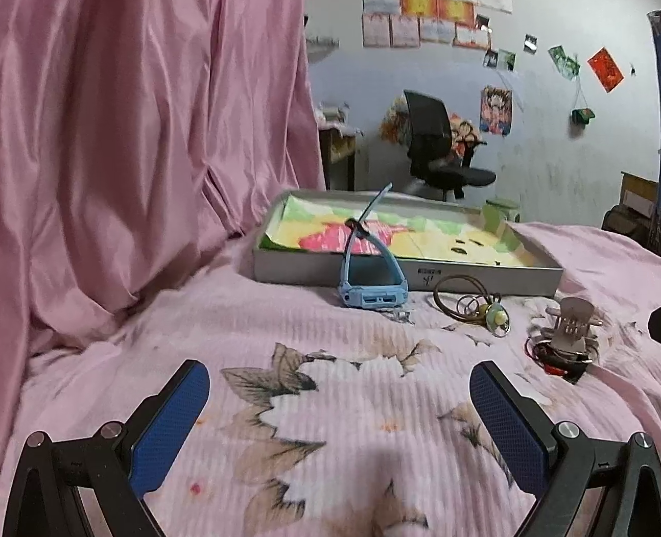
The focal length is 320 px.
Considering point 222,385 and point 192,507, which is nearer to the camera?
point 192,507

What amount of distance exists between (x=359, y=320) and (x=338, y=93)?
2.231 meters

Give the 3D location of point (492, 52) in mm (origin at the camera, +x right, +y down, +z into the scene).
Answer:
(1163, -1593, 1665)

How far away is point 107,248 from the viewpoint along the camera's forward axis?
15.09 inches

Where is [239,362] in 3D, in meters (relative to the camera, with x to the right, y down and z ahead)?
(-0.052, 0.053, 0.169)

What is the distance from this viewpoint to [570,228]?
600 millimetres

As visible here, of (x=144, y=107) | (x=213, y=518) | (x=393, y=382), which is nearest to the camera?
(x=213, y=518)

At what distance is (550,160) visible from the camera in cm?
188.3

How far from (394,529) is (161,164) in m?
0.468

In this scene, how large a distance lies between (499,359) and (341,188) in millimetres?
2175

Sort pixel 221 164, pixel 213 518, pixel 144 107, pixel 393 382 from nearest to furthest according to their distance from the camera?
pixel 213 518, pixel 393 382, pixel 144 107, pixel 221 164

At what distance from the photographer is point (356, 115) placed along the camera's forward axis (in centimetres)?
206.5

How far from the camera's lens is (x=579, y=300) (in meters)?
0.203

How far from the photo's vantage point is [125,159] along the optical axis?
36.1cm

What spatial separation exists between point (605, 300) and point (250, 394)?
0.429 metres

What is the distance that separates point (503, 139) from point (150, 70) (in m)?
2.298

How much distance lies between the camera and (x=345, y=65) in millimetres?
1925

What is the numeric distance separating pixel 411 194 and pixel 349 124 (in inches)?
26.95

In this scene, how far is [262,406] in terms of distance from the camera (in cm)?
14.6

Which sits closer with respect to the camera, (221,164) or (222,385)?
(222,385)

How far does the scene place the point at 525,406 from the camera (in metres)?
0.071

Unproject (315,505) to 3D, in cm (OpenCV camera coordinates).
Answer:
(-0.7, 9.7, 10.2)

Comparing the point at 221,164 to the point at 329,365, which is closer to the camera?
the point at 329,365
